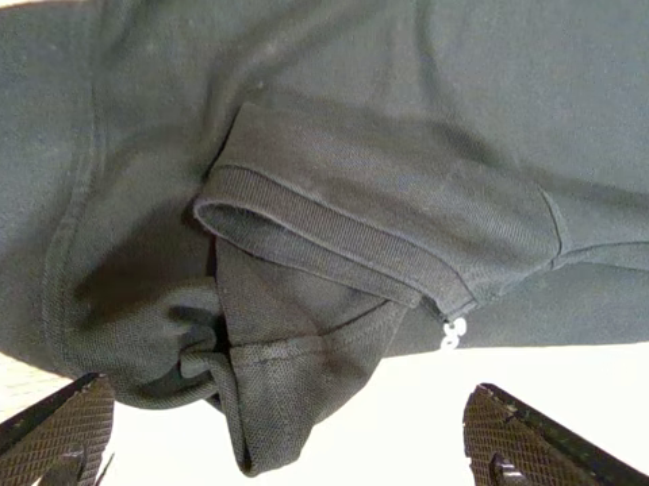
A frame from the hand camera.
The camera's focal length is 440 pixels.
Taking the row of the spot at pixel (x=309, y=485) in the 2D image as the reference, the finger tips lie above it.
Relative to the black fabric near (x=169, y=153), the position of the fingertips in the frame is lower.
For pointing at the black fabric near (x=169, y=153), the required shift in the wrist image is up.
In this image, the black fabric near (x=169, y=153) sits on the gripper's left.
